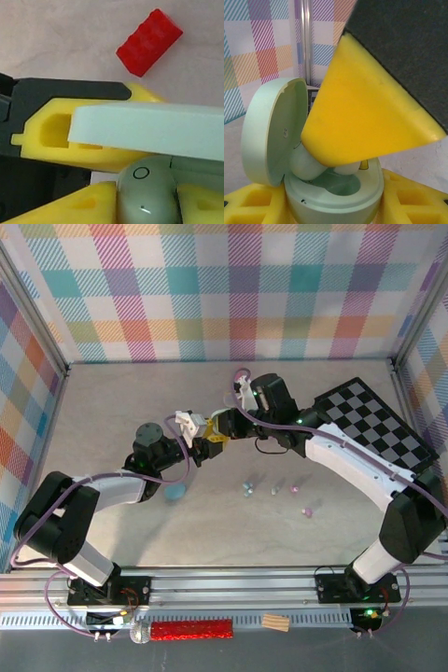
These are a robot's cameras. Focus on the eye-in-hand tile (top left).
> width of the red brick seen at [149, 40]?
35 mm
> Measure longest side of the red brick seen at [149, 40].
64 mm
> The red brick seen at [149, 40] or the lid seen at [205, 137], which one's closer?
The lid
